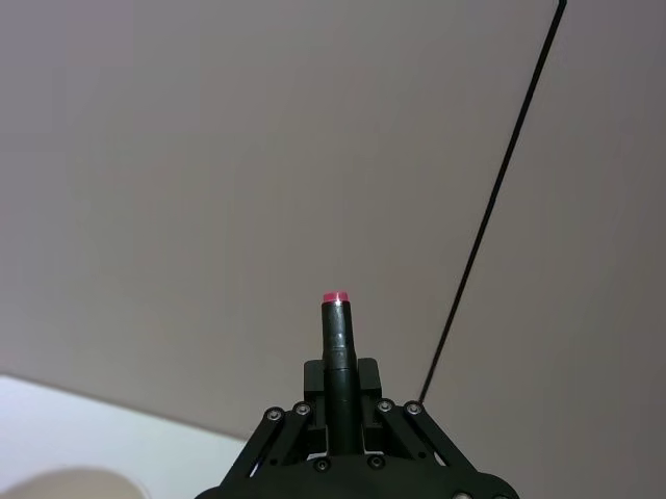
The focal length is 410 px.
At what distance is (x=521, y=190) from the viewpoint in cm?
26.2

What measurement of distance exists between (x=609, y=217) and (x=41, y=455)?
0.469 meters

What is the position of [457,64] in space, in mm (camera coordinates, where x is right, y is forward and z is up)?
(75, 241, 110)

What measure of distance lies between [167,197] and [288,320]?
0.435ft

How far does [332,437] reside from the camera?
140 mm

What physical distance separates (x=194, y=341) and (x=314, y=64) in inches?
9.57

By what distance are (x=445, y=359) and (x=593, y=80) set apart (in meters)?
0.211

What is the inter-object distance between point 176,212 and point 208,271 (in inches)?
2.04

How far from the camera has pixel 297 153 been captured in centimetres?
27.6

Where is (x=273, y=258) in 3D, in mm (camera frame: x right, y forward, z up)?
(-43, 309, -6)

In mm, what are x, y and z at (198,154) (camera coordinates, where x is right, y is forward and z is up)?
(-93, 287, 67)

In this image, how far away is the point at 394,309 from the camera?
30.9cm

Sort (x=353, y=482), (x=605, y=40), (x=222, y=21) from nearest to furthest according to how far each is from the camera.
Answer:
1. (x=353, y=482)
2. (x=605, y=40)
3. (x=222, y=21)

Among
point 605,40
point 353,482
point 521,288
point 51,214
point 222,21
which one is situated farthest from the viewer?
point 51,214

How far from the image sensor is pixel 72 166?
306 mm

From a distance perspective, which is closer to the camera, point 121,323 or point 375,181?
point 375,181

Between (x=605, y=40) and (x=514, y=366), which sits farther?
(x=514, y=366)

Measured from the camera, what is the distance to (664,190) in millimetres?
248

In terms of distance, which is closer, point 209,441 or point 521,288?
point 521,288

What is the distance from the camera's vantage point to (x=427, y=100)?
25.1 centimetres

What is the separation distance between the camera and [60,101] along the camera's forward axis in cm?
28.7

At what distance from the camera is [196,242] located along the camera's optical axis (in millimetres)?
314

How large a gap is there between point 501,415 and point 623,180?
0.657 feet
